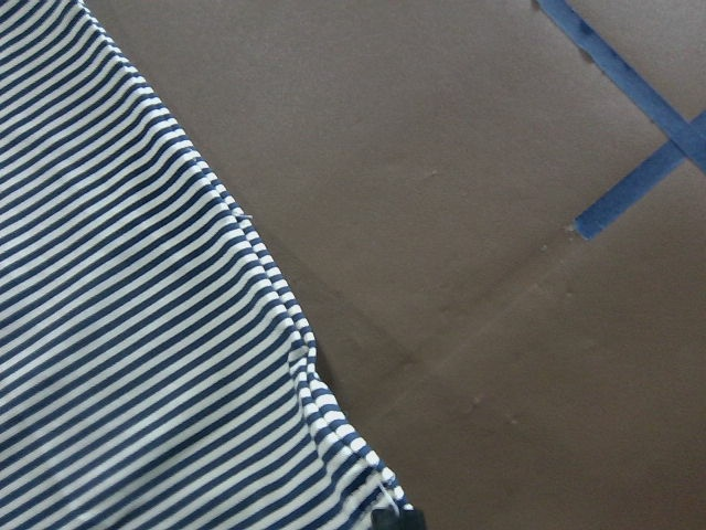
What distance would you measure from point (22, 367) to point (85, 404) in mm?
31

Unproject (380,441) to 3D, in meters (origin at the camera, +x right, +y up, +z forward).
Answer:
(0.010, -0.068, 0.195)

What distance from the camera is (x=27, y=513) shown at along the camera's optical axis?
18.9 centimetres

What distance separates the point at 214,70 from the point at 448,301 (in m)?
0.144

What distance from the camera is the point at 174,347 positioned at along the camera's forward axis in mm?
200

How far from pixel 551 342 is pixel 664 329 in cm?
4.3

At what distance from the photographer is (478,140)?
0.212 meters

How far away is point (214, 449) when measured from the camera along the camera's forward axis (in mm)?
189

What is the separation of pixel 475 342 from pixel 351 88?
0.119m

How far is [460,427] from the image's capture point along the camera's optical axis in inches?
7.63

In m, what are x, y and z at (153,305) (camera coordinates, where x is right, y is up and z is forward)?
(-0.080, -0.017, 0.204)

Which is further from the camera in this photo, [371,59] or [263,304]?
[371,59]

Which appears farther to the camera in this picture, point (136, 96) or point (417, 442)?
point (136, 96)

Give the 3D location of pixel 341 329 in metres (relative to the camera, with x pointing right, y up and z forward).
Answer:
(-0.005, -0.026, 0.203)

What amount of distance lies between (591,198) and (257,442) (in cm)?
16.1

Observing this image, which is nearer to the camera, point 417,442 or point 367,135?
point 417,442

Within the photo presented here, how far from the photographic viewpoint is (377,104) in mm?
218

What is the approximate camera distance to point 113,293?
8.10 inches

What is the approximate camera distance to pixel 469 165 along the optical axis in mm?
211

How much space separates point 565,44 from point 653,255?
0.096 metres

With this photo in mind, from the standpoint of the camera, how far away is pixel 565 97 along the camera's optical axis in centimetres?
21.3
